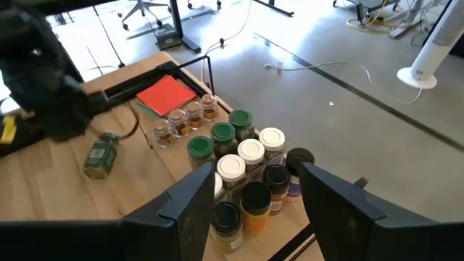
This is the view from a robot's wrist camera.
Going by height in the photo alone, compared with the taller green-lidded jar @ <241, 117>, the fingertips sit lower.
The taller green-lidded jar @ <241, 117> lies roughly 33 centimetres from the fingertips.
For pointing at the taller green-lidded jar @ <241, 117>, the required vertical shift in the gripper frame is down.
